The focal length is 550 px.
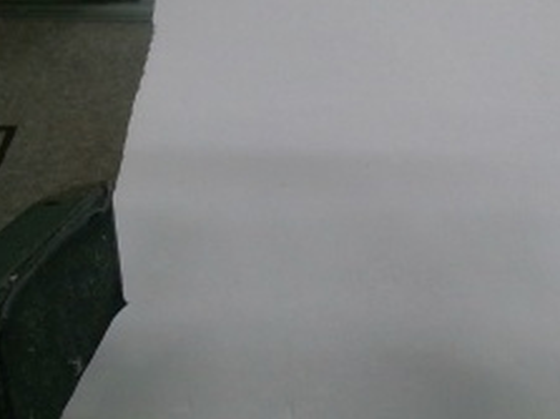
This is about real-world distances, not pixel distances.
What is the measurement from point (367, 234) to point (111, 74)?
1.235m

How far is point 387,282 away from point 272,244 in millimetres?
35

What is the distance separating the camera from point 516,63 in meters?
0.205

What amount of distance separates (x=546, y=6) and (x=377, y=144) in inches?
4.38

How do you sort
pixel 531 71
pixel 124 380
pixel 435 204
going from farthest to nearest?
pixel 531 71 > pixel 435 204 > pixel 124 380

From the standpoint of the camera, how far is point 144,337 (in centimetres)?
14.4

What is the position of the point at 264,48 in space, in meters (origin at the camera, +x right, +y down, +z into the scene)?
(-0.006, -0.062, 0.210)

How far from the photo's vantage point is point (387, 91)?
0.196 m

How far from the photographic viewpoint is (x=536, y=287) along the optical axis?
0.495 feet

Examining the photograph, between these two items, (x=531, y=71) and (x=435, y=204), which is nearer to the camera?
(x=435, y=204)

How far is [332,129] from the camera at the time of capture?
0.186m

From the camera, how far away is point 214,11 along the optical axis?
8.78 inches

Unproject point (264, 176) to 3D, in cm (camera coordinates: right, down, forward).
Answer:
(-0.5, -1.0, 17.4)

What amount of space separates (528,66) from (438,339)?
0.394 feet

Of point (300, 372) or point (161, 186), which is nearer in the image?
point (300, 372)

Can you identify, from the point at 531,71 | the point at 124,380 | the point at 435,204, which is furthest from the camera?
the point at 531,71

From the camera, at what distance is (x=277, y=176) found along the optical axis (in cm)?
17.4

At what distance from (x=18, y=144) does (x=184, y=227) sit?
1.125m

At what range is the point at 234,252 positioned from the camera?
159mm

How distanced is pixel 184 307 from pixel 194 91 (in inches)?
3.30

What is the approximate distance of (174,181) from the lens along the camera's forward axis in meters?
0.174

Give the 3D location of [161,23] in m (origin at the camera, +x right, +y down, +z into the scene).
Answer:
(-0.047, -0.075, 0.219)

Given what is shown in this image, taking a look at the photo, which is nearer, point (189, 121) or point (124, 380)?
point (124, 380)
